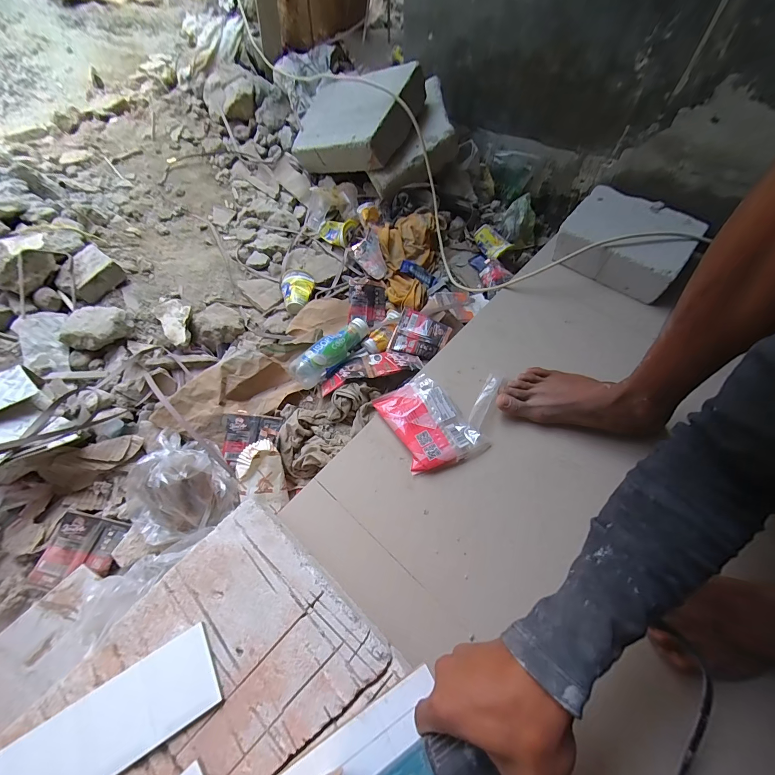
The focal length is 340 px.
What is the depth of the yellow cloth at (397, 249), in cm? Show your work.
Edges: (410, 213), (416, 310)
Real size ~ 22.9 cm
Apparent size = sqrt((416 - 410)**2 + (310 - 213)**2) = 97 px
Depth = focal length * real size / apparent size = 340 * 22.9 / 97 = 80.3 cm
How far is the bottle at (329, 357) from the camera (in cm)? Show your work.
Edges: (295, 380), (365, 321)
Real size ~ 18.0 cm
Apparent size = sqrt((365 - 295)**2 + (380 - 321)**2) = 92 px
Depth = focal length * real size / apparent size = 340 * 18.0 / 92 = 66.5 cm
